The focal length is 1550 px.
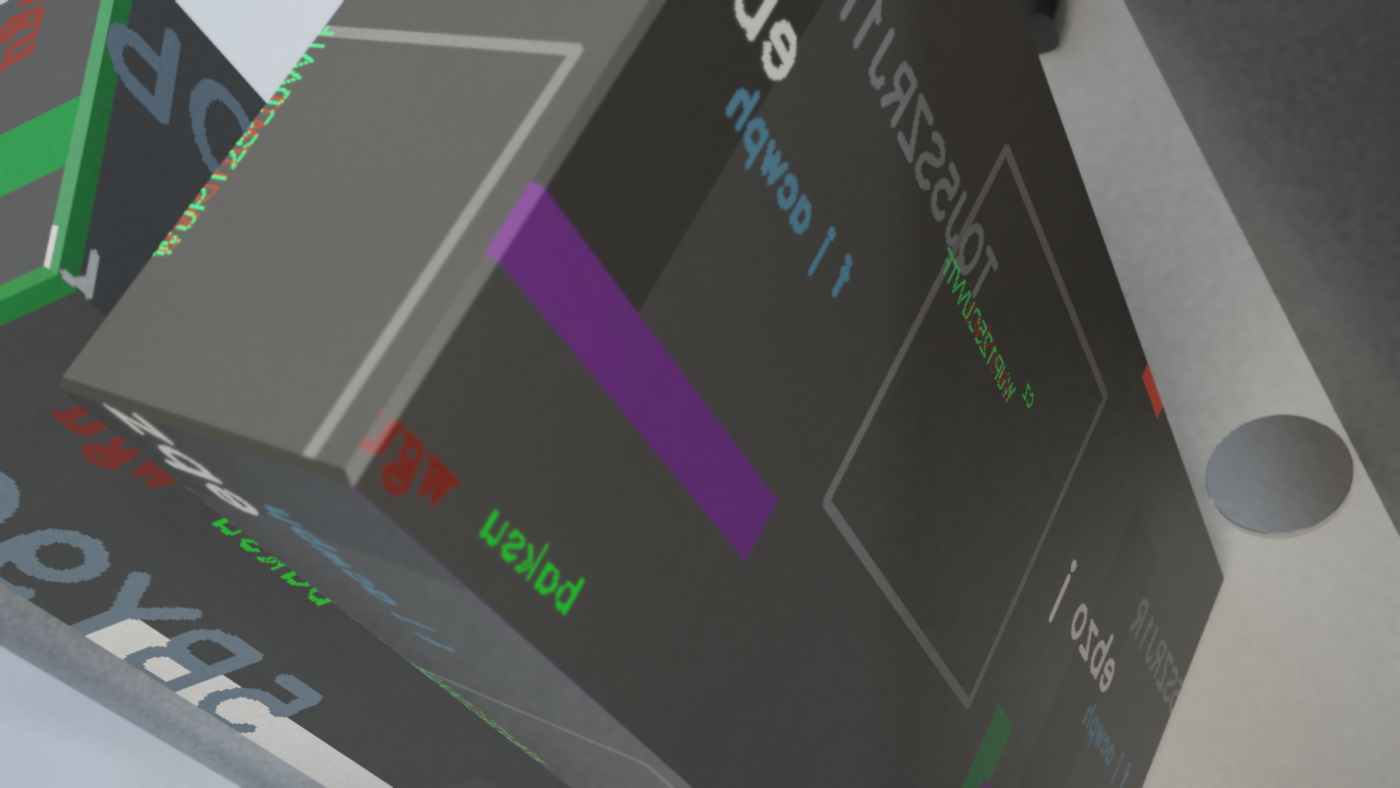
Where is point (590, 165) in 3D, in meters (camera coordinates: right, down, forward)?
(-0.008, -0.017, 0.117)

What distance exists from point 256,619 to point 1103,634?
119mm

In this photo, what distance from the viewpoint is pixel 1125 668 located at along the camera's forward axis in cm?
23.3

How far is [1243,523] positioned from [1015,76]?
127 mm

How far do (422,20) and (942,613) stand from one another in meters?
0.091

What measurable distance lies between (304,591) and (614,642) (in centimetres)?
5.1

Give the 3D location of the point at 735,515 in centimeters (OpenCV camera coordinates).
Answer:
(0.3, 1.1, 14.2)

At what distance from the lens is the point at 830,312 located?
148 millimetres

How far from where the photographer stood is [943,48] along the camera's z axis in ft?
0.512

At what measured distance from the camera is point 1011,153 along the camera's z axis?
17.2 centimetres

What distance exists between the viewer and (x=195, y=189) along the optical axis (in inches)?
6.09

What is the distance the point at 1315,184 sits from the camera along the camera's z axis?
20.7 centimetres

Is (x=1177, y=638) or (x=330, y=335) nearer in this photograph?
(x=330, y=335)

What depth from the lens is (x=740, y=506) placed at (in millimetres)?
142

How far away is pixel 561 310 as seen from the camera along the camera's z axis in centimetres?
11.8

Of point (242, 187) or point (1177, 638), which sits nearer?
point (242, 187)

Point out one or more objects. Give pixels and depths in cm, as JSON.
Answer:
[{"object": "coin", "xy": [1280, 476], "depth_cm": 26.9}]
